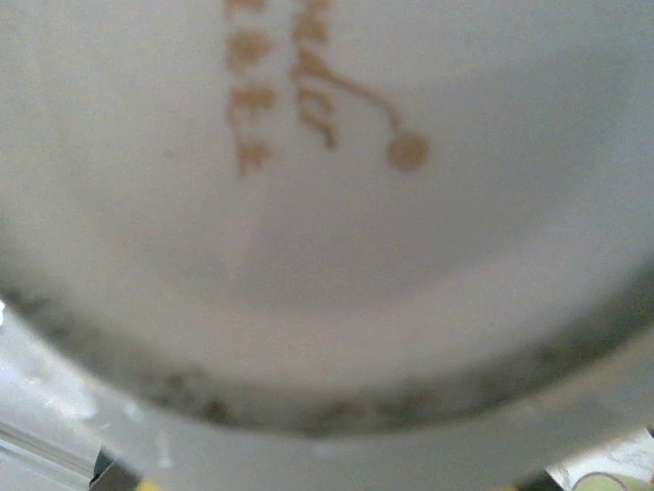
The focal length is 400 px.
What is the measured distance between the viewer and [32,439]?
619 mm

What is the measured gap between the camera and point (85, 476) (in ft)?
1.908

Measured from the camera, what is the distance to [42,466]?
0.604 meters

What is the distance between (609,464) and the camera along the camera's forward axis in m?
0.416

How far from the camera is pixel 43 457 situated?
0.606m
